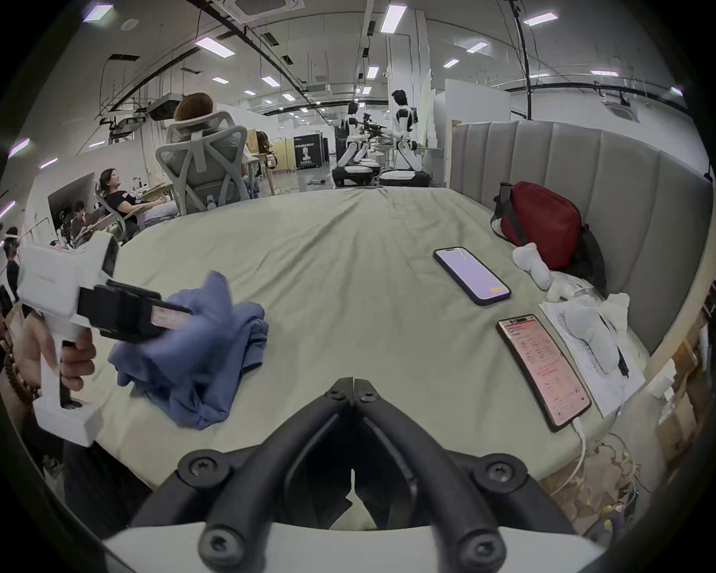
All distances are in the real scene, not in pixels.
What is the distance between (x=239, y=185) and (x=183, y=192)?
0.393 meters

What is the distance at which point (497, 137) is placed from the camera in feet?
1.759

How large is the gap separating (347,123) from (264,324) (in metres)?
3.784

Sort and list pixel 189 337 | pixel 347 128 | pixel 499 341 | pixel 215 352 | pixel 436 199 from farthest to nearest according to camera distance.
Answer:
1. pixel 347 128
2. pixel 436 199
3. pixel 499 341
4. pixel 215 352
5. pixel 189 337

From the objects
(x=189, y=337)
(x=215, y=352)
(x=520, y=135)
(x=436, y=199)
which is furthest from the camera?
(x=436, y=199)

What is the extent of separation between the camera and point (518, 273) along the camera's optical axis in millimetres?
347

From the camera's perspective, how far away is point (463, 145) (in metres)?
0.766

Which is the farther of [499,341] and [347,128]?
[347,128]

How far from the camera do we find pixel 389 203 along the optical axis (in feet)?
2.406

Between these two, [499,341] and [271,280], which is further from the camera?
[271,280]

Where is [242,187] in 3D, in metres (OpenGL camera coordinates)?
(-0.764, 0.657, -1.194)

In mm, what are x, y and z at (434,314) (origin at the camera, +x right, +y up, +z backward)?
(104, -38, -279)

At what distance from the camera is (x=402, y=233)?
1.640ft

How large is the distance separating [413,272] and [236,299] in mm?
301

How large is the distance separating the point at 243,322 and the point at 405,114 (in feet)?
9.943

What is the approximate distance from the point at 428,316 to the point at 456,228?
14.22 inches

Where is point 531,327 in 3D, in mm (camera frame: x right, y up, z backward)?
(240, -58, -231)

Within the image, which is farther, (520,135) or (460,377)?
(520,135)

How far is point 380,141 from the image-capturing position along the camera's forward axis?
10.684 ft

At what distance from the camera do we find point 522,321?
0.242 meters

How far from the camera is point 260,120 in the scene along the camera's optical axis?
5.884 meters

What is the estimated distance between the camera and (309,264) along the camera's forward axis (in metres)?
0.396

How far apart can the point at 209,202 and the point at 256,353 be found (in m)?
1.344
